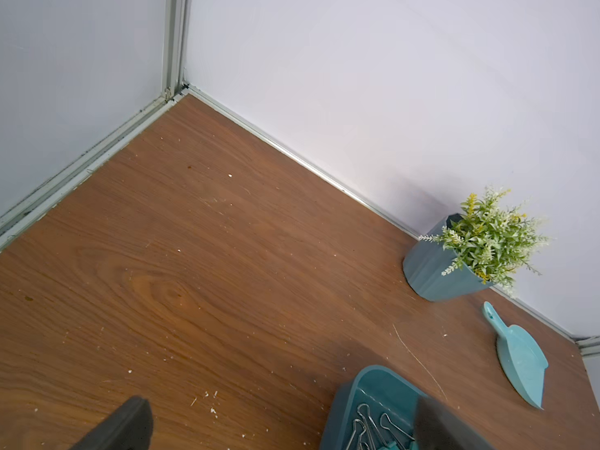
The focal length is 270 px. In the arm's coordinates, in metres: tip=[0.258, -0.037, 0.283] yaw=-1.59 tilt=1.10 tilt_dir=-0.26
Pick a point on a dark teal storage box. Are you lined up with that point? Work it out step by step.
Dark teal storage box: at (380, 388)
Spot straight below the gripper: (175, 425)
Offset right in the picture ≈ 0.270 m
Offset up in the picture ≈ 0.043 m
Picture right, in the arm's axes = (cos(yaw), sin(yaw)) = (cos(-1.59), sin(-1.59)) = (-0.019, -1.000)
Picture up, in the arm's axes = (-sin(yaw), cos(yaw)) = (1.000, -0.019)
Move = offset right × picture right + offset up × picture up = 0.270 × (-0.019, -1.000) + 0.043 × (1.000, -0.019) = (0.038, -0.271) m
Goal = tip + move = (0.258, -0.037) + (0.038, -0.271) = (0.296, -0.308) m
Distance to move = √(0.038² + (-0.271)²) = 0.274 m
Lined up (within 0.02 m)? 0.274 ≥ 0.02, so no
